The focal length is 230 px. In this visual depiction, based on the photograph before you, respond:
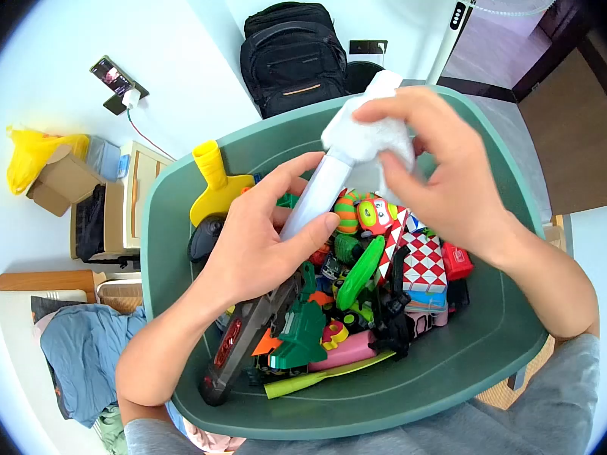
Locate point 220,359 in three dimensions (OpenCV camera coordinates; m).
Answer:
(-0.094, 0.147, 0.222)

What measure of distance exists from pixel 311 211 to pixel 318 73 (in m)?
0.651

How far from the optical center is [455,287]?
0.359 m

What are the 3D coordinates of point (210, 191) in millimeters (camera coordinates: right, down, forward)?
(-137, -53, 321)

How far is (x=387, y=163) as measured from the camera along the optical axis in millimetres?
162

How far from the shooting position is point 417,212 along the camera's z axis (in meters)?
0.150

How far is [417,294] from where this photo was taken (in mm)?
360

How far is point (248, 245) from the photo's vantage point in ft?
0.523

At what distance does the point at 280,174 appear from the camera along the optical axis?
17.7 centimetres

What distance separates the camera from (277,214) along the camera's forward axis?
0.210m

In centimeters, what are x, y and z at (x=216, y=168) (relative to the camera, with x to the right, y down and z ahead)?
(-11.2, -7.7, 27.9)

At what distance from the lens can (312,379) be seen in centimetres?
28.0

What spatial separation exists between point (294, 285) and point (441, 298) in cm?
29.3

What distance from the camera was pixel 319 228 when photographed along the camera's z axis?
176 mm

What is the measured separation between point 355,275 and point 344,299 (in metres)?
0.037

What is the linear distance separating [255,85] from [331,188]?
66.8 centimetres
